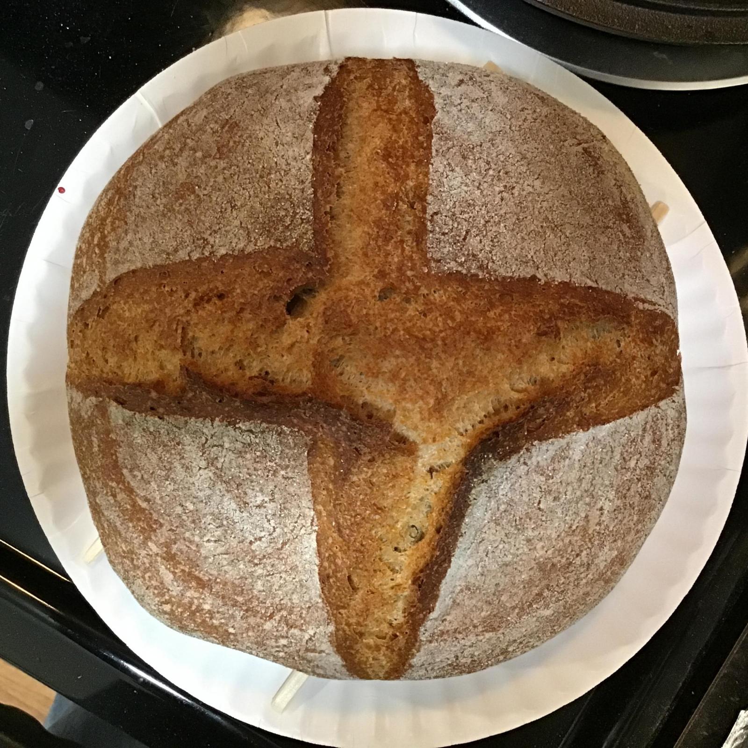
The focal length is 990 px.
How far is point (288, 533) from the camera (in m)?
0.307
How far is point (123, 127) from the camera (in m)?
0.363
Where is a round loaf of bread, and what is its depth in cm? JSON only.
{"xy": [372, 368], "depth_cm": 29.1}
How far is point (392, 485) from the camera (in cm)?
30.0
